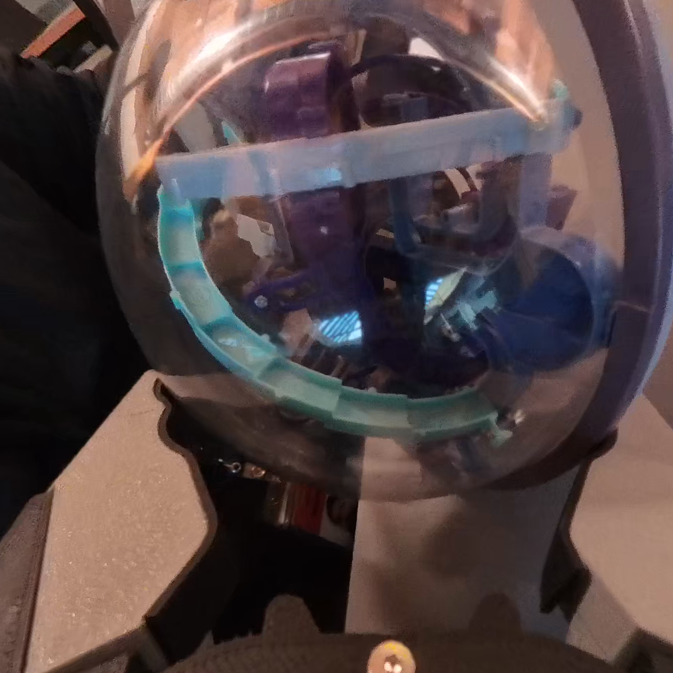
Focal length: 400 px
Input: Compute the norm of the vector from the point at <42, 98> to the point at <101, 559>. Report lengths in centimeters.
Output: 38.7 centimeters
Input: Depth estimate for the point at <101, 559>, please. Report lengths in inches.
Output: 2.7 inches
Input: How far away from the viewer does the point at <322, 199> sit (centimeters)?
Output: 8.1 centimeters
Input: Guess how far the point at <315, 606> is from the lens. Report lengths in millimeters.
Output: 309 millimeters
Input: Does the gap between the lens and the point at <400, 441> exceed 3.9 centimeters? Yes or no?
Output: Yes
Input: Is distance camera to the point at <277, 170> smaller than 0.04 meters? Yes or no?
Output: No
